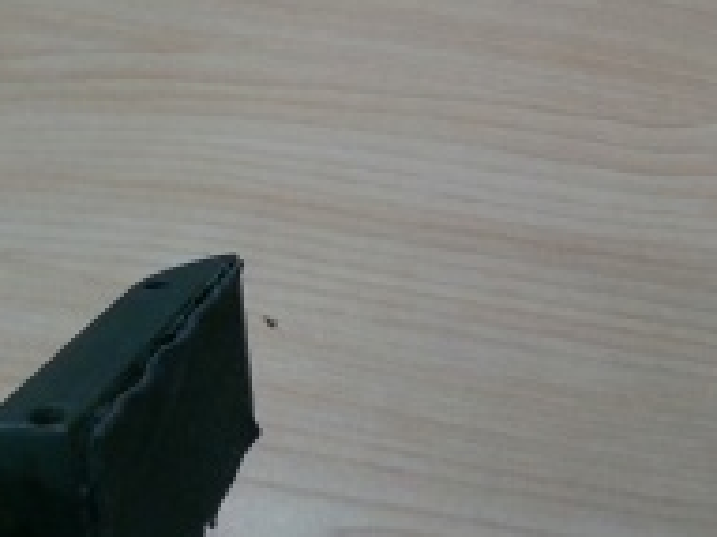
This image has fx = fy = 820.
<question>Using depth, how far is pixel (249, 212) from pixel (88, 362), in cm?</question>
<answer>13.6 cm</answer>
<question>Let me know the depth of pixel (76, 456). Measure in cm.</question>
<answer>7.0 cm</answer>
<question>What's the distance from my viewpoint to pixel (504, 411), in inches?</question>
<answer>6.4 in</answer>
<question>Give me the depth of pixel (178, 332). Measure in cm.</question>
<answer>8.7 cm</answer>
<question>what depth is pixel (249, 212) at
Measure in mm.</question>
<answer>214 mm</answer>
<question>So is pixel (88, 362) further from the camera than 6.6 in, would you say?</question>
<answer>no</answer>
